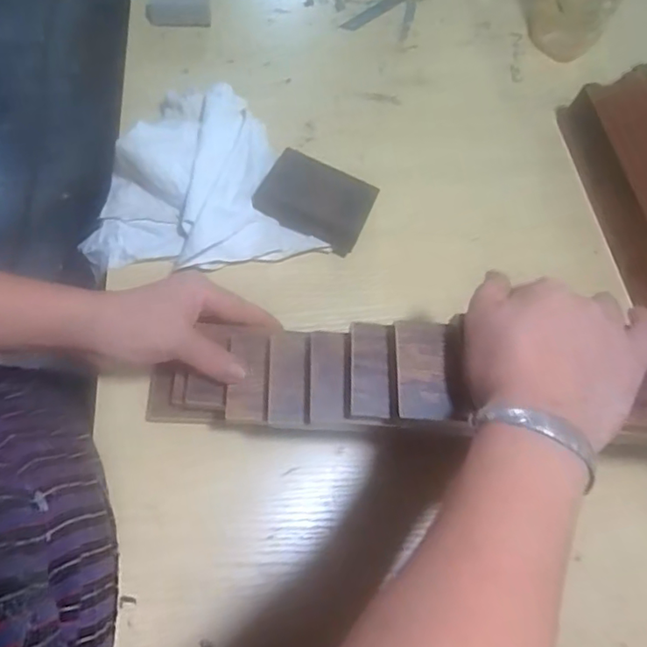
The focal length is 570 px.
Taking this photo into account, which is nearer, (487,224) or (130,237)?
(130,237)

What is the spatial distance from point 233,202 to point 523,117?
1.121 ft

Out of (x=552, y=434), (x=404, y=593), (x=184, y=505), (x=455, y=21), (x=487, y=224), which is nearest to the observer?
(x=404, y=593)

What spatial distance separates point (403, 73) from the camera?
61.2 centimetres

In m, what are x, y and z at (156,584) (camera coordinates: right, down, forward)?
(-0.118, 0.178, 0.422)

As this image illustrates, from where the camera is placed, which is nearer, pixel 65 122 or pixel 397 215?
pixel 397 215

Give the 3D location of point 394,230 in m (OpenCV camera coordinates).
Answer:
(0.067, -0.091, 0.548)

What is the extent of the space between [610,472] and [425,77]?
1.377ft

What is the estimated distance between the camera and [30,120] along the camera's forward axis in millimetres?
1570

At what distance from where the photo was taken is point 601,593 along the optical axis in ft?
1.501

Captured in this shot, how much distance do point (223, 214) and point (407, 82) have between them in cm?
28.1

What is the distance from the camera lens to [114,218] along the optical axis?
1.639 ft

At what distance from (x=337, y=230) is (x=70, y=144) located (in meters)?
1.405

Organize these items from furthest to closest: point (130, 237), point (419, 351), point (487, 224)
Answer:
point (487, 224)
point (130, 237)
point (419, 351)

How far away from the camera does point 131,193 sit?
0.510m

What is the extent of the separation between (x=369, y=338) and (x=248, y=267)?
6.58 inches

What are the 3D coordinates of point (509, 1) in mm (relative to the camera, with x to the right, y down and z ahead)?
(229, -396, 666)

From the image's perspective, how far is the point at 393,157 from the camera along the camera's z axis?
57.1 centimetres

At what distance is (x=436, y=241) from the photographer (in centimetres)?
54.9

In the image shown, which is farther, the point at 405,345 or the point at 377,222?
the point at 377,222

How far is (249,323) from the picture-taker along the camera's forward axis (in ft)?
1.444

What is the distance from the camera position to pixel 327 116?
58.1cm

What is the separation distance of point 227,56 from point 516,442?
0.507 m
